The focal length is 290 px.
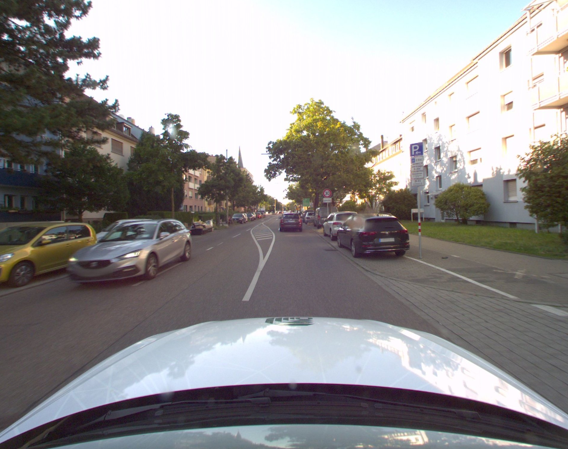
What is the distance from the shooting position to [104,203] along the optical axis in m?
21.0

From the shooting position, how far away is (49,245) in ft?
26.0

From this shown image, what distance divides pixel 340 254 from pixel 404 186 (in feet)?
93.4

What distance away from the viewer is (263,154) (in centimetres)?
3365

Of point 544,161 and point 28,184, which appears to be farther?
point 28,184

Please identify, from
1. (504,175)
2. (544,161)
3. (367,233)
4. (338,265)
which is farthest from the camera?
(504,175)

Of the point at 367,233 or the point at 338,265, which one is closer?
the point at 338,265

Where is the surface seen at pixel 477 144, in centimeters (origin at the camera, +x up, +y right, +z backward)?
(596, 1468, -2160)

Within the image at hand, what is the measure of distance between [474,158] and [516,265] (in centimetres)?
1866

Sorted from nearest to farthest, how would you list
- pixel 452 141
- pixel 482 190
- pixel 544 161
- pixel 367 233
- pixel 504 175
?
pixel 367 233
pixel 544 161
pixel 504 175
pixel 482 190
pixel 452 141

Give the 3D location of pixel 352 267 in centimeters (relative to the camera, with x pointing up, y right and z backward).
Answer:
(-115, 188, -801)

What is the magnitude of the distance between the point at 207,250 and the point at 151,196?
68.6 ft

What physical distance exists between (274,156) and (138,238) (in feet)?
71.1

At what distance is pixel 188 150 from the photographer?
1773 centimetres

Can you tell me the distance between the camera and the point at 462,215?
19.5 metres

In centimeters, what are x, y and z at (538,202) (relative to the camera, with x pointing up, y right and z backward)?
(72, 856, -965)

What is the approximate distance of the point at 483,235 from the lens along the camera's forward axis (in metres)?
13.7

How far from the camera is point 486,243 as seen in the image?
36.3ft

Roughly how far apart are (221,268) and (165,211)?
70.9ft

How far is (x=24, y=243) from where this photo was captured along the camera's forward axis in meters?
7.36

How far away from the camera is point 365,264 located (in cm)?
844

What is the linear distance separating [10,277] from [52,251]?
1.17 metres

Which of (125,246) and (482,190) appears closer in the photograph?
(125,246)
